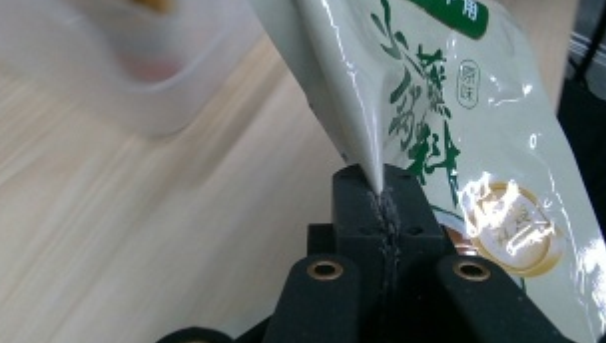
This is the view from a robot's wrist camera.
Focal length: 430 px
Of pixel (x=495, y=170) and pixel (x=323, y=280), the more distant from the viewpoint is pixel (x=495, y=170).
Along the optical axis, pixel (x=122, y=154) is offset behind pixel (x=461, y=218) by 11.4 centimetres.
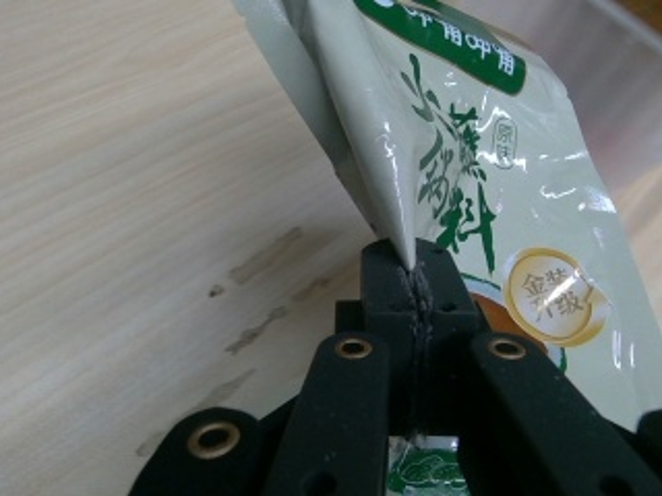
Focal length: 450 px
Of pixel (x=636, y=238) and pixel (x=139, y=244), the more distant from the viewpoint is pixel (x=636, y=238).
